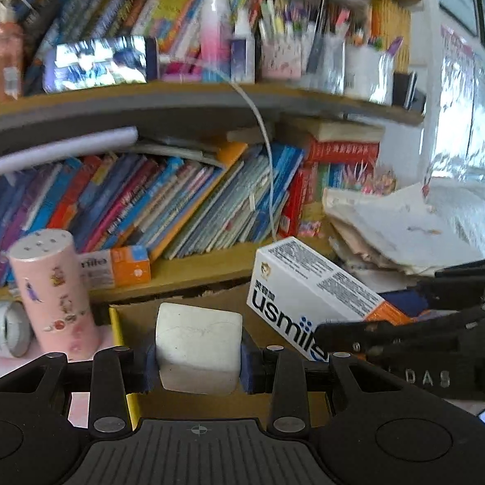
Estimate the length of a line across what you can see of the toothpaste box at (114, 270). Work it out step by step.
Actual span ≈ 6.2 cm
Edges: (112, 249), (117, 287)
Span in the image = √((117 − 112)² + (287 − 249)²) = 38 px
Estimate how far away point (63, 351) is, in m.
0.360
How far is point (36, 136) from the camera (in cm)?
47.1
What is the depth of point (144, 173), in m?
0.456
